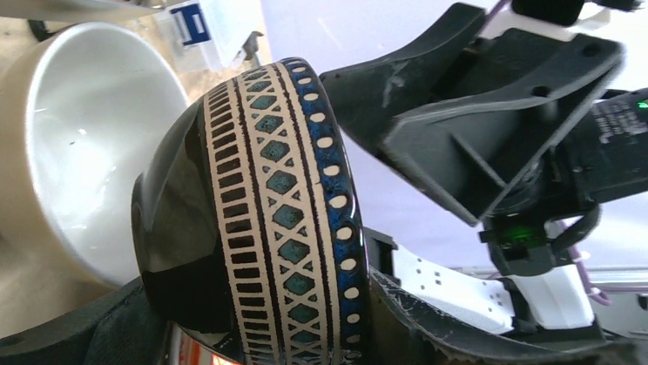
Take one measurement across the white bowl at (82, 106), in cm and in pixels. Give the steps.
Physical size ~ 9.5 cm
Edge pixels: (38, 258), (105, 23)
Size in the image = sqrt((105 - 38)**2 + (258 - 23)**2) = 244 px
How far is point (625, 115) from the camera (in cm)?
22.1
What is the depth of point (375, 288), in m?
0.102
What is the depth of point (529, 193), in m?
0.255
